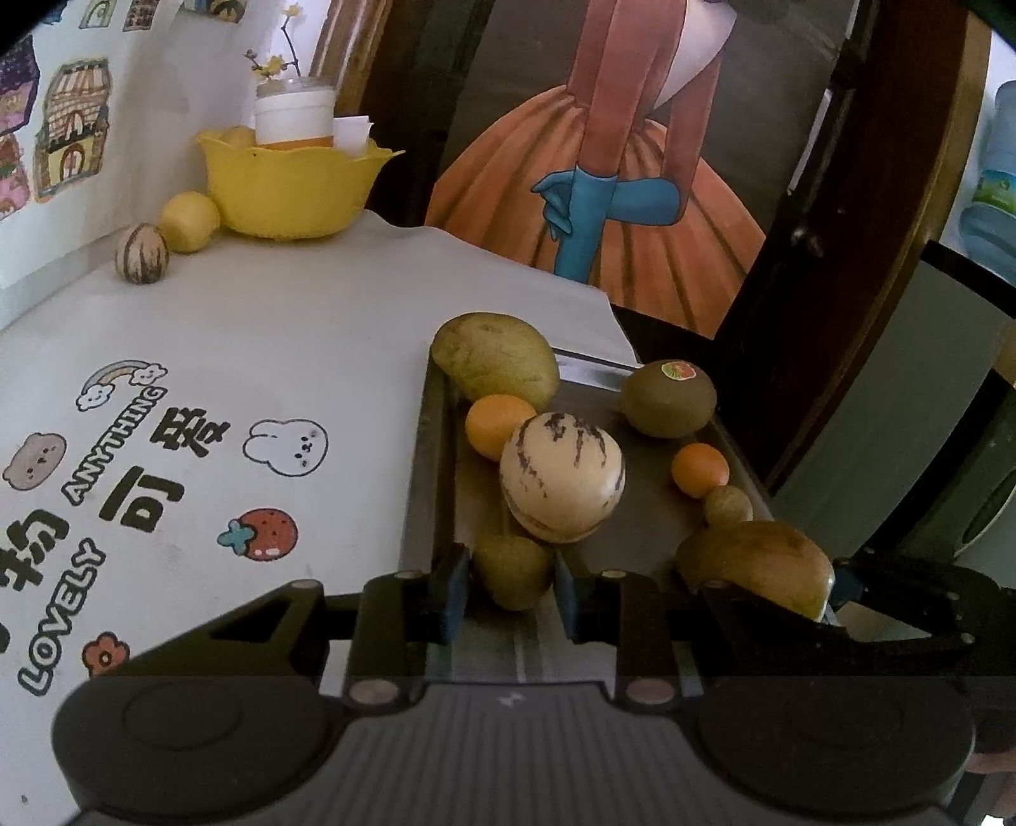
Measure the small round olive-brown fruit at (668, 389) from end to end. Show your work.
Physical size ≈ 4.8 cm
Edges: (668, 360), (668, 438)
Size in pixels = 438 - 360 = 78 px
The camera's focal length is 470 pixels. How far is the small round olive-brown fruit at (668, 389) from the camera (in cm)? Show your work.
Depth = focal length · physical size / size in pixels = 470 · 4.8 / 78 = 28.9 cm
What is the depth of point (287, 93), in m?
0.300
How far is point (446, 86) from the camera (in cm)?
58.5
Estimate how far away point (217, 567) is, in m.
0.139
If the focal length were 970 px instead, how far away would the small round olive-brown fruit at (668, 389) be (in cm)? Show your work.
Depth = focal length · physical size / size in pixels = 970 · 4.8 / 78 = 59.7 cm
